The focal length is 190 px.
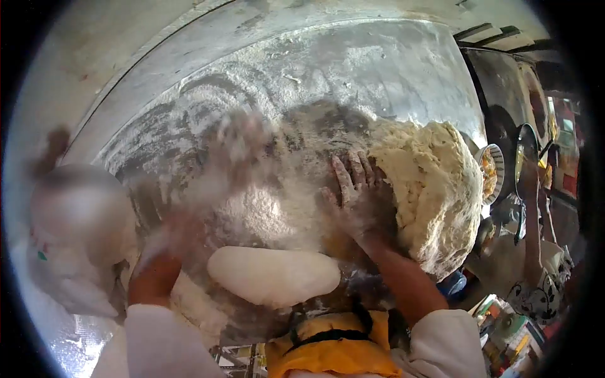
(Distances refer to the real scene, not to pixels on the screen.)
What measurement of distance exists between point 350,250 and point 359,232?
81 mm

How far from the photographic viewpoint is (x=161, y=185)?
0.372 metres

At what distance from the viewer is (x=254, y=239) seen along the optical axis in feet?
1.354

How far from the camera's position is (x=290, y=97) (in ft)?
1.114

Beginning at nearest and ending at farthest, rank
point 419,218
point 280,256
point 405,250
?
point 419,218, point 405,250, point 280,256

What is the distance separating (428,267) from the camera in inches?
13.11

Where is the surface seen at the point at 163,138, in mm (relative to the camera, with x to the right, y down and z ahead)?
(-301, -121, 347)

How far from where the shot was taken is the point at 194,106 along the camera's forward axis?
333 mm

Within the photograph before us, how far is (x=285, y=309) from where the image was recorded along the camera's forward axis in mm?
476

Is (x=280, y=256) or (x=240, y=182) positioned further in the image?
(x=280, y=256)

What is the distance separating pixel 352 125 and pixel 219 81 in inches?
11.21

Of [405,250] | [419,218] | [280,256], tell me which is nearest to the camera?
[419,218]

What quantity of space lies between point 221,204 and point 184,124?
0.195 metres

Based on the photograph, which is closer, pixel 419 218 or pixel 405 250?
pixel 419 218

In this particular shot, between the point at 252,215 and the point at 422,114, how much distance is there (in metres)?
0.443

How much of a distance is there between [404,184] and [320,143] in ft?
0.574

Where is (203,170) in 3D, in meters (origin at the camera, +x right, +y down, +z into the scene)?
(-0.193, -0.044, 0.363)

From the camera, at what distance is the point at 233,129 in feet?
1.062

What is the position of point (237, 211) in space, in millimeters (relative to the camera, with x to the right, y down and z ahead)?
(-127, 42, 395)

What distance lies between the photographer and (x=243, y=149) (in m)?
0.329

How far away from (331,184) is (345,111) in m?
0.149

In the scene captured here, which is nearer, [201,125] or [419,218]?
[419,218]

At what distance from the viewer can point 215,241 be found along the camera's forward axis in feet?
1.348
